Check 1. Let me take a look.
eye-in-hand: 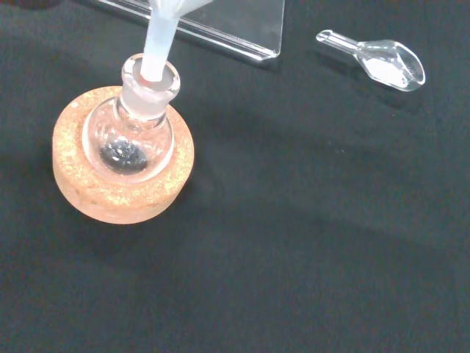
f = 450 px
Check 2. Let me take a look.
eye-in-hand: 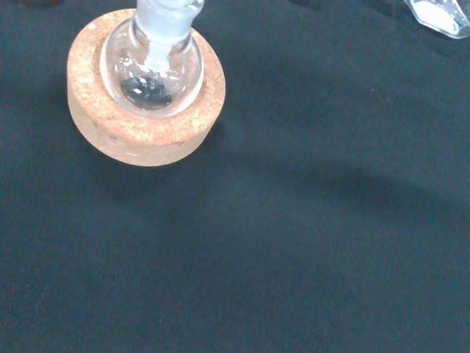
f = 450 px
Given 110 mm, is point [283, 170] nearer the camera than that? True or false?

false

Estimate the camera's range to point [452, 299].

around 274 mm

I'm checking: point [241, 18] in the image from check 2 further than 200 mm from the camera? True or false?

true

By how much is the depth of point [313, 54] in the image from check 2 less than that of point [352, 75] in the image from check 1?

84 mm

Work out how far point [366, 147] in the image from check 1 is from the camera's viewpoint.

around 361 mm

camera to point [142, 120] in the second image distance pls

around 214 mm

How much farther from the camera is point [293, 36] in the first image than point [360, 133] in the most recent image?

88 mm

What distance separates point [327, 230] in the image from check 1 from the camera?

around 314 mm

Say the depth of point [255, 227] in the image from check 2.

around 246 mm

